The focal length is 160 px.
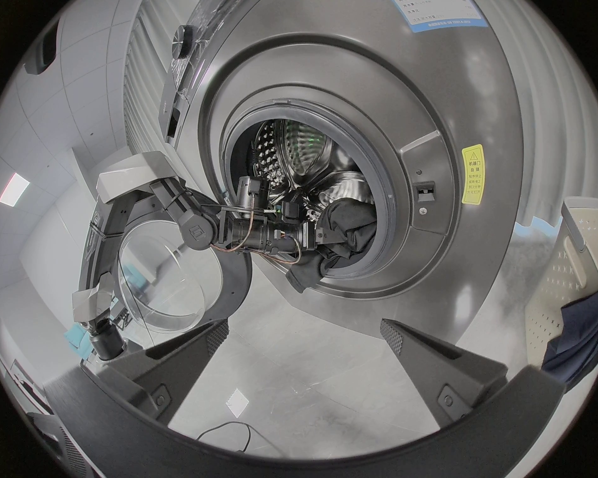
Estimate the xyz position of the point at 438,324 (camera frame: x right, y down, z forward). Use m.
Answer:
(0.276, 0.171, 0.238)

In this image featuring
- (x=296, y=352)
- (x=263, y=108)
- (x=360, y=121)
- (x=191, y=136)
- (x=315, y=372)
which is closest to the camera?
(x=360, y=121)

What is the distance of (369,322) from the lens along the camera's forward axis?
38.1 cm

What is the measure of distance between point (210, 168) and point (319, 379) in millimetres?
663

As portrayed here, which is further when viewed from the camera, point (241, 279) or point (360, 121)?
point (241, 279)

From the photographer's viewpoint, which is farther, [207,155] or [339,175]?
[339,175]

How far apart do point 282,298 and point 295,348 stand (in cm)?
27.8

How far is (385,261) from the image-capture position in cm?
22.7

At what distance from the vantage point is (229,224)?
0.751ft

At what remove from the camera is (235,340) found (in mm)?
678

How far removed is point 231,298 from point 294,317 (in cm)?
31.5

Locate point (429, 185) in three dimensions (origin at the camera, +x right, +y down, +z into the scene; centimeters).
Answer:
(12.7, -5.2, 12.9)

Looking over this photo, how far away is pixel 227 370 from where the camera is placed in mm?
552

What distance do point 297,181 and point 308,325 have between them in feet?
1.849

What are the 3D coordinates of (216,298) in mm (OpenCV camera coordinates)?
(-244, 176, 435)

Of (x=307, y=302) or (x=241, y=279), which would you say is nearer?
(x=241, y=279)

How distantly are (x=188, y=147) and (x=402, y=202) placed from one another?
0.434 metres

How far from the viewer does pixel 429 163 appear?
0.117m

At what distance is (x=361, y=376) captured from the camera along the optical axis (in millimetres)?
369

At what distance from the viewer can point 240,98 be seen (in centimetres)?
17.3

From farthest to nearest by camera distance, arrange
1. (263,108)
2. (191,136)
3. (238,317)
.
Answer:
(238,317), (191,136), (263,108)

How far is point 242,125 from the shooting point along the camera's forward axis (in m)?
0.197

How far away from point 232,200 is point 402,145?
34.1 centimetres
